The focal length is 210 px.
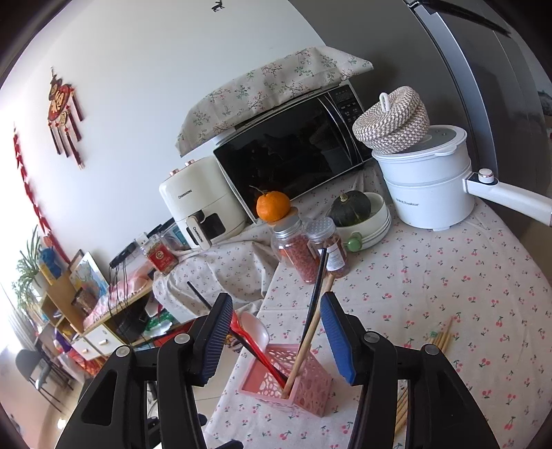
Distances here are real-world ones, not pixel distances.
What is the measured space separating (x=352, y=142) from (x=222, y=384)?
38.23 inches

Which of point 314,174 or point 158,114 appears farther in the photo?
point 158,114

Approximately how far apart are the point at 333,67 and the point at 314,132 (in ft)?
0.699

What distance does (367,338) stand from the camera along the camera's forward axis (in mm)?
73

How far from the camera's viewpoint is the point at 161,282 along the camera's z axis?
72.1 cm

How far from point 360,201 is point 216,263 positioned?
0.475m

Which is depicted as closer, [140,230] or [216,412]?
[216,412]

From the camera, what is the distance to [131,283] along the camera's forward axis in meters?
0.810

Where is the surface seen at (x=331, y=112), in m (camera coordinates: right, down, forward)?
(0.151, -0.363, 0.500)

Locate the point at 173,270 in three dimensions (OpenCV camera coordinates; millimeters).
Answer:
(-391, 103, 731)

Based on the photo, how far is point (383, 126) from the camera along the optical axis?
292 mm

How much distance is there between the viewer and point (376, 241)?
16.95 inches

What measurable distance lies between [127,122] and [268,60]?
70.6 cm

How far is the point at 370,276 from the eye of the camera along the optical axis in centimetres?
38.4

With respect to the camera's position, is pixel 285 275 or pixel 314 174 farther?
pixel 314 174

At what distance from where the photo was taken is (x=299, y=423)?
213 mm

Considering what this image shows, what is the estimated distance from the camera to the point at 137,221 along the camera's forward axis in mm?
907
